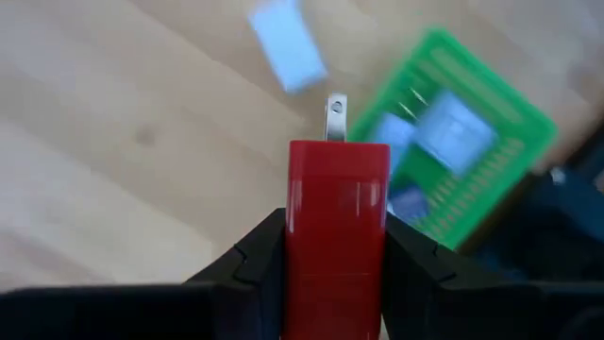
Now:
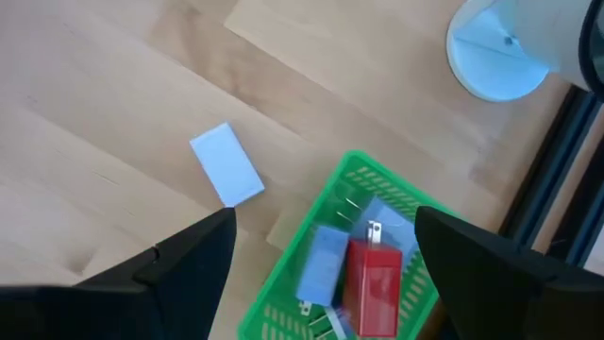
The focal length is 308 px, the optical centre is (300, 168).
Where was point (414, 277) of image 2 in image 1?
[475, 178]
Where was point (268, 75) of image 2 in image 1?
out of view
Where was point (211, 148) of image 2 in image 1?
[272, 26]
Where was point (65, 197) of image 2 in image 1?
[130, 74]
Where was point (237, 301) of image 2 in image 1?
hidden
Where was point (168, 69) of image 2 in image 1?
out of view
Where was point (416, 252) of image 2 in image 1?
[482, 154]
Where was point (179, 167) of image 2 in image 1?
[238, 47]
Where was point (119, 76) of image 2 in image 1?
out of view
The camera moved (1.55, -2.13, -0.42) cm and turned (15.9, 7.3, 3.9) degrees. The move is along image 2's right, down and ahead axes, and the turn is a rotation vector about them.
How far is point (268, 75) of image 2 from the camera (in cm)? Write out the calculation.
In image 1: out of view, so can't triangulate
Depth ≈ 26.7 cm
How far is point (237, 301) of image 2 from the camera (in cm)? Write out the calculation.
In image 1: hidden, so can't triangulate
Depth ≈ 26.0 cm
